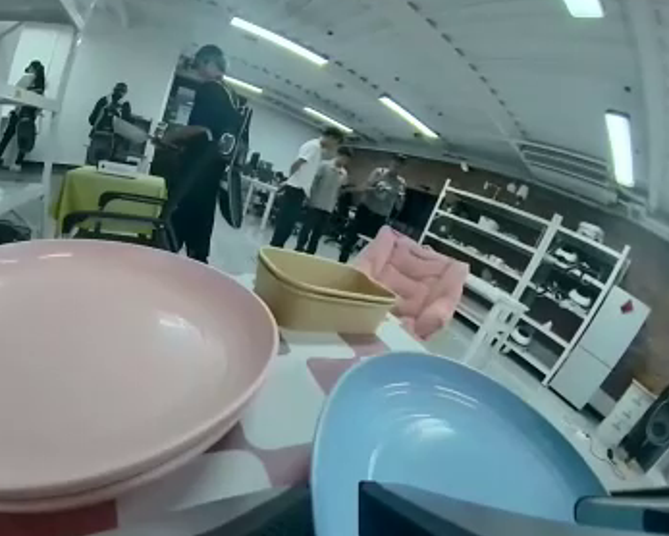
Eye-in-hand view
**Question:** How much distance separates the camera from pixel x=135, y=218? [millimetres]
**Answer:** It's roughly 902 mm from the lens.

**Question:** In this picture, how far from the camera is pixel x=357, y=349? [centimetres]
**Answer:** Around 29.6 cm.

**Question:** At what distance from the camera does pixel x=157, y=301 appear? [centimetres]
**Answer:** The camera is 22.9 cm from pixel x=157, y=301.

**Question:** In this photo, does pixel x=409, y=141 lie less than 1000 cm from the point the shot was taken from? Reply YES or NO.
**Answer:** YES

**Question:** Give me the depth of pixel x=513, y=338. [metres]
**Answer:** The depth is 3.538 m.

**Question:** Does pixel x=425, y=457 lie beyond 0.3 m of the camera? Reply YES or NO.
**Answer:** NO

